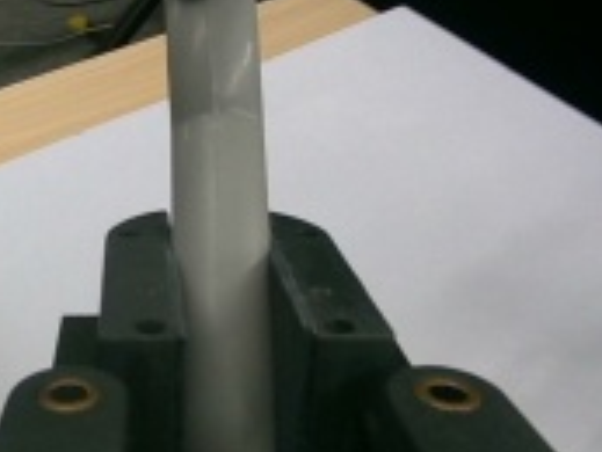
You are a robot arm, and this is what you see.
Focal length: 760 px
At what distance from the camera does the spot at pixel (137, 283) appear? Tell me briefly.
Roughly 3 in from the viewpoint.
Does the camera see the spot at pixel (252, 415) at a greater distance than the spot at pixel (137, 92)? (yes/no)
no
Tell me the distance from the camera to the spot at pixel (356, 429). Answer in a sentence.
I'd say 3 in.
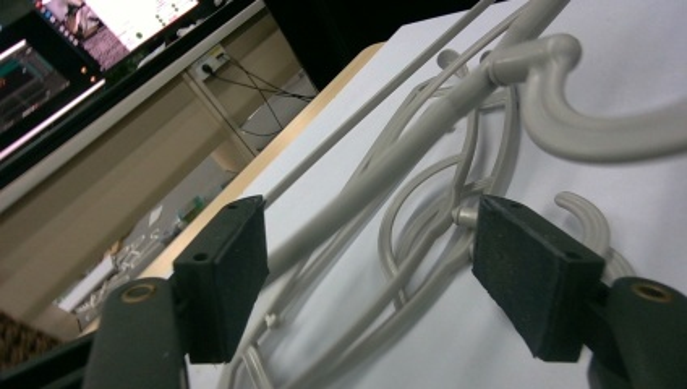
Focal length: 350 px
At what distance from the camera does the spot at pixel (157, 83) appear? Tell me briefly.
Roughly 55 in from the viewpoint.
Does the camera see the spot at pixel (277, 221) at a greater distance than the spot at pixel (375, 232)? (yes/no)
yes
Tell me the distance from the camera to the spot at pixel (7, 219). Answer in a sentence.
I'd say 47 in.
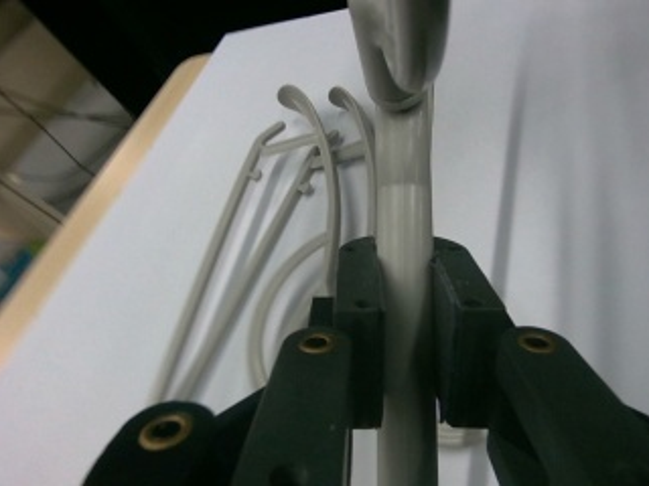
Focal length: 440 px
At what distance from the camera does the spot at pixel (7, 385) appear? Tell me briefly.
Roughly 14 in from the viewpoint.
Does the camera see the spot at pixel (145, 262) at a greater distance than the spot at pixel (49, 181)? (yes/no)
no
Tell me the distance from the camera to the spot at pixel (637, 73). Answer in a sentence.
I'd say 11 in.
